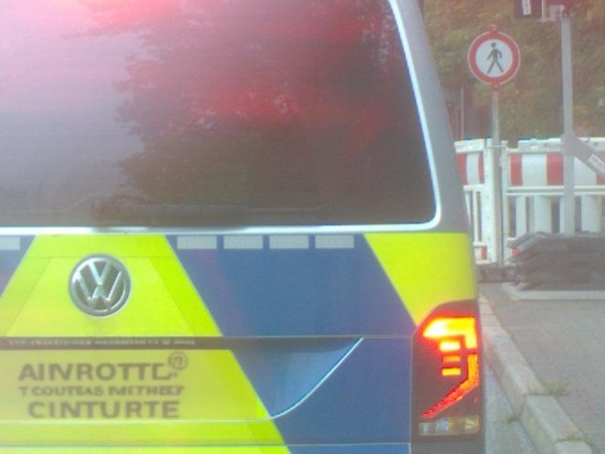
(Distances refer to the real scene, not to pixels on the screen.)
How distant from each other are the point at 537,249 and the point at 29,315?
15.9 metres

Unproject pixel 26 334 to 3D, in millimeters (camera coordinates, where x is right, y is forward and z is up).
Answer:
(-615, 6981, -239)

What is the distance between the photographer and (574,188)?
80.2 feet

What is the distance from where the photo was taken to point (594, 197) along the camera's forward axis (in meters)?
22.7

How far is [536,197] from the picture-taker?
24296 millimetres

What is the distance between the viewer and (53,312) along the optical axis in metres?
7.00

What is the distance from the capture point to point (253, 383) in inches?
277

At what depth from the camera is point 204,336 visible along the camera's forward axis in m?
6.99

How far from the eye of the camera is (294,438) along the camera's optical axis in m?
7.00

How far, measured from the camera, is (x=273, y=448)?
23.0 ft

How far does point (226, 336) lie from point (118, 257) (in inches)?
11.8

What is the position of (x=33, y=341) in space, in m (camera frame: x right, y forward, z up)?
(-0.60, 6.98, -0.25)

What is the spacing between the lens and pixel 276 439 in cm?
702

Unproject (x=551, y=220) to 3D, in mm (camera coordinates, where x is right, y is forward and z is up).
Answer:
(2089, 26501, 52)
